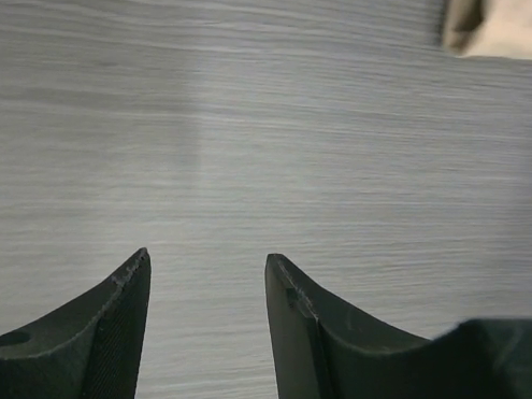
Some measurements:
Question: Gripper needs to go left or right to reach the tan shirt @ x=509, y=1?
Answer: Right

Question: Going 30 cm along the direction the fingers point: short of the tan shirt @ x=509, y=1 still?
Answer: No

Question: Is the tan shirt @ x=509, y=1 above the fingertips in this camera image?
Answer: Yes

